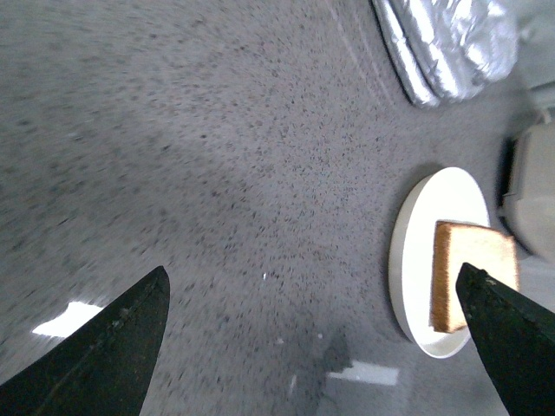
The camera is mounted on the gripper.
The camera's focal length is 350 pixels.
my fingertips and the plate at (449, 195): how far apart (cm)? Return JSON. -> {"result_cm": 31.5}
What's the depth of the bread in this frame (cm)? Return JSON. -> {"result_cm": 34.3}
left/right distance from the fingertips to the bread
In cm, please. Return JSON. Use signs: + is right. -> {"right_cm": 19.5}
